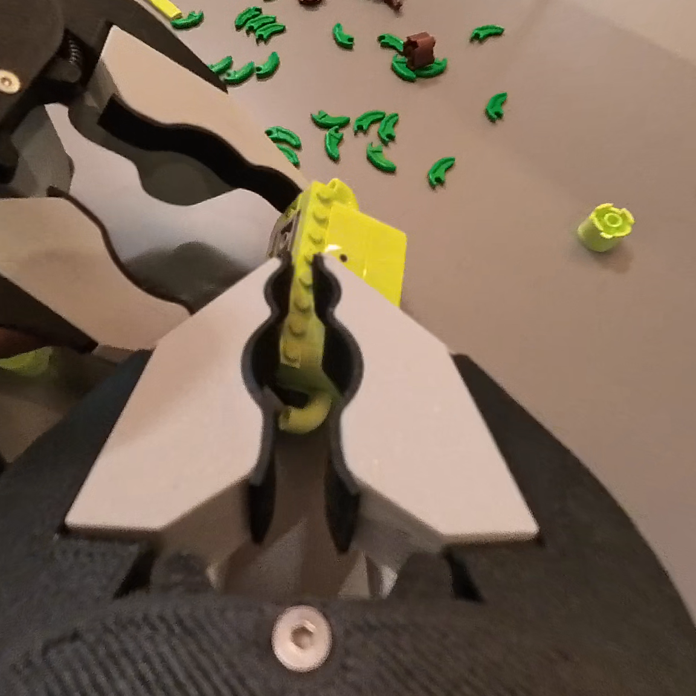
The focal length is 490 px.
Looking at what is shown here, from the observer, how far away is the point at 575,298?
0.209 m

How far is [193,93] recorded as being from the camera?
14.4 cm

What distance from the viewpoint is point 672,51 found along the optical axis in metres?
0.258

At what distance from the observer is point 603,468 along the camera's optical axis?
0.187m

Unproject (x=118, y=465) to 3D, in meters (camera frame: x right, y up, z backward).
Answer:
(-0.034, -0.017, -0.071)

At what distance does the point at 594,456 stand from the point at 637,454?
0.050ft

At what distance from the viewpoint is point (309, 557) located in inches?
6.74

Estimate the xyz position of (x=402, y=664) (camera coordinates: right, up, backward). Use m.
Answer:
(0.005, -0.031, -0.052)

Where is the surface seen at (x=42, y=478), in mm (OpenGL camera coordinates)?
(-45, -18, -68)

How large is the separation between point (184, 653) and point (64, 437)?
0.040 m

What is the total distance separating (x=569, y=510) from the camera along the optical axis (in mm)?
72

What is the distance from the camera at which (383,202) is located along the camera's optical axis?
21.9 centimetres

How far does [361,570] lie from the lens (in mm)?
171

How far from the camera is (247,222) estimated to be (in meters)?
0.211
